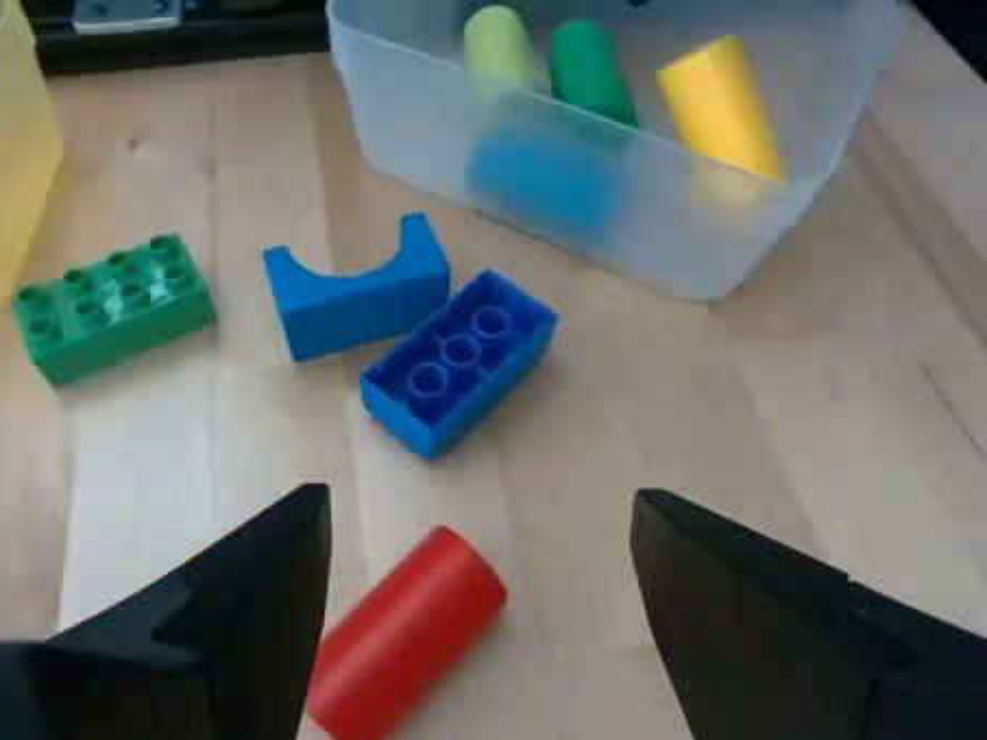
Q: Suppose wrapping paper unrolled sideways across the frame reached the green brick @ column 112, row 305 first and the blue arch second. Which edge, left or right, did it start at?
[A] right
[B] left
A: [B] left
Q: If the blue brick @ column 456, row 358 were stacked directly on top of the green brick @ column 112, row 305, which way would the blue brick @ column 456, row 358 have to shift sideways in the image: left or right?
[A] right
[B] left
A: [B] left
